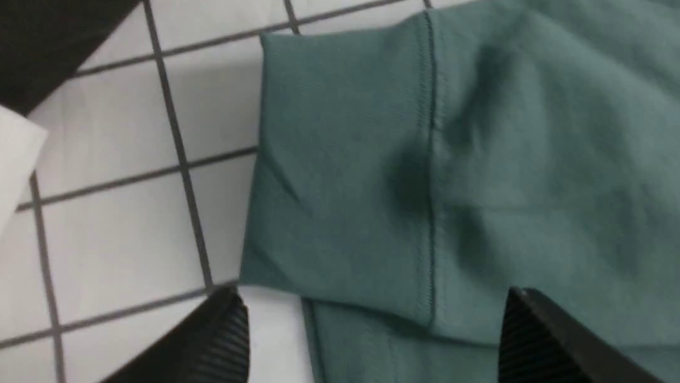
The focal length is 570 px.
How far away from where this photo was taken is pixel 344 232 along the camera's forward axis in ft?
0.565

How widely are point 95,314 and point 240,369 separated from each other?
89 mm

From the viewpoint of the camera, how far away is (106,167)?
19.2 centimetres

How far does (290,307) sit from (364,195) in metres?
0.042

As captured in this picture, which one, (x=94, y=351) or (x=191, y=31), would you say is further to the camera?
(x=191, y=31)

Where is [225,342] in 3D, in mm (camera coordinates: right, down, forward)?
(-20, 26, 102)

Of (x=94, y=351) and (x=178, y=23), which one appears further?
(x=178, y=23)

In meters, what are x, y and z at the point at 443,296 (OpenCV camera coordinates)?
(0.031, 0.031, 0.170)

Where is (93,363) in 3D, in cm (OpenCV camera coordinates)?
(-7.4, 5.2, 17.7)

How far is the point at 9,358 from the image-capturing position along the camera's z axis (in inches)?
7.02

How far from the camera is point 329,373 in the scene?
16.9 cm

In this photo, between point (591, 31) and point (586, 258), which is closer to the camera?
point (586, 258)

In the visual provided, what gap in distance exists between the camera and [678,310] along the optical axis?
0.557ft

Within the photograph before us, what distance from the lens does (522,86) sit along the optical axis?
0.185 meters

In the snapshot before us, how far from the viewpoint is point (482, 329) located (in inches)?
6.63

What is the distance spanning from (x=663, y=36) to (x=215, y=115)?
0.158 metres

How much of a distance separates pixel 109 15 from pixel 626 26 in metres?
0.176

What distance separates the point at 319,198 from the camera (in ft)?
0.569

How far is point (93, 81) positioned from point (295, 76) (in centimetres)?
7.4

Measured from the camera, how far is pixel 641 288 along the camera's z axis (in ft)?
0.561

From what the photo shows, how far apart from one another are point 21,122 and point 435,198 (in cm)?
12.6
